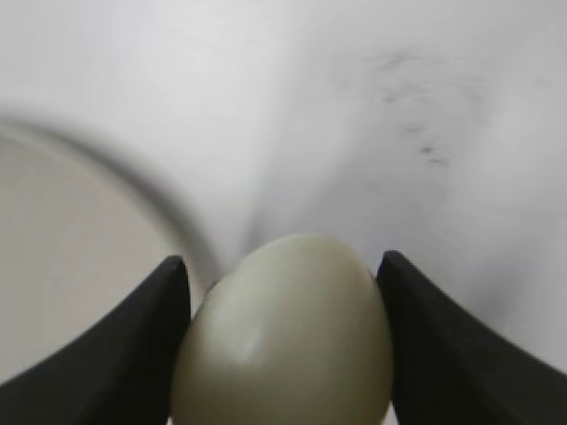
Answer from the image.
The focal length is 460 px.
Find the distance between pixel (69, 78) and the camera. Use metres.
0.18 metres
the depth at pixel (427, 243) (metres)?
0.19 metres
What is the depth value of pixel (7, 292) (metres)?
0.21 metres
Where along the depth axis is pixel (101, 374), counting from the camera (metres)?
0.07 metres
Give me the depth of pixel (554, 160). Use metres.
0.17 metres
